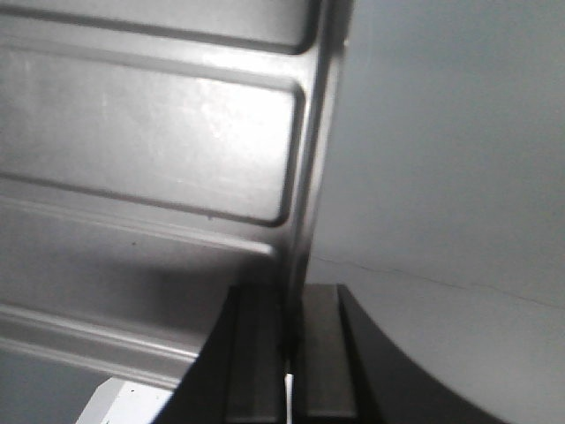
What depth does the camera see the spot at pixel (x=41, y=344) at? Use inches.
Estimated at 5.2 in.
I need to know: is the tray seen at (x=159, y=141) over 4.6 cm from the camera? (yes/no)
yes
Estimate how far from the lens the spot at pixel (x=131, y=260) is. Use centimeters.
Somewhere near 11.9 cm.
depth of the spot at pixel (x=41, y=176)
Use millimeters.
About 118 mm from the camera.
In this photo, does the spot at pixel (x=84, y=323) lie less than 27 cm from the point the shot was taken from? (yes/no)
yes
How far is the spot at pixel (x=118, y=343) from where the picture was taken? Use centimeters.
I'd estimate 12.8 cm.
